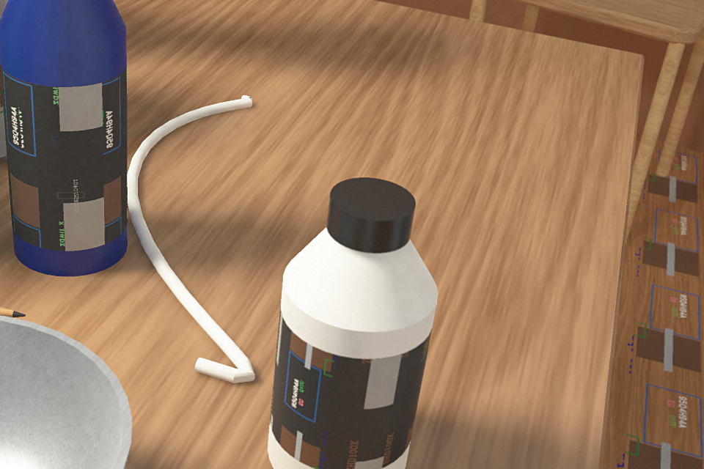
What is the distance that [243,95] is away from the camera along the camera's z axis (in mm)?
682

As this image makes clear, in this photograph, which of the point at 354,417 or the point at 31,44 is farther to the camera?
the point at 31,44

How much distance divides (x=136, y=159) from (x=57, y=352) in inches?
9.20

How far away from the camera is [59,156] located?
46.3 cm

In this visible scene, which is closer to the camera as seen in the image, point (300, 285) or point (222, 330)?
point (300, 285)

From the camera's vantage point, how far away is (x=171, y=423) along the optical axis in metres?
0.42

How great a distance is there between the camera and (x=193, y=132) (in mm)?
643

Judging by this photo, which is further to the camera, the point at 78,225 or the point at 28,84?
the point at 78,225

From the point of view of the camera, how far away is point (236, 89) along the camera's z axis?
70.4 cm

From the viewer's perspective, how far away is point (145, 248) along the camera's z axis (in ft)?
1.70

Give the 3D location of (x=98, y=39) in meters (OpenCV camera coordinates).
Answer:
(-0.110, -0.084, 0.444)

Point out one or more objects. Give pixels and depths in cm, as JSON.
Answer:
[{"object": "bottle", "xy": [353, 335], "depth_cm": 35.1}]

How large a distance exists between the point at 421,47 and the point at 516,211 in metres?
0.25

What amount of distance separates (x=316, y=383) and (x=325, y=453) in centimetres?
3.2

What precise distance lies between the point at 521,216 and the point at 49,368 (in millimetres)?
310

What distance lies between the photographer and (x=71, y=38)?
0.44m

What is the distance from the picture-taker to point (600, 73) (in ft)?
2.65

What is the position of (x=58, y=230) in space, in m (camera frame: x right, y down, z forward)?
(-0.139, -0.002, 0.484)
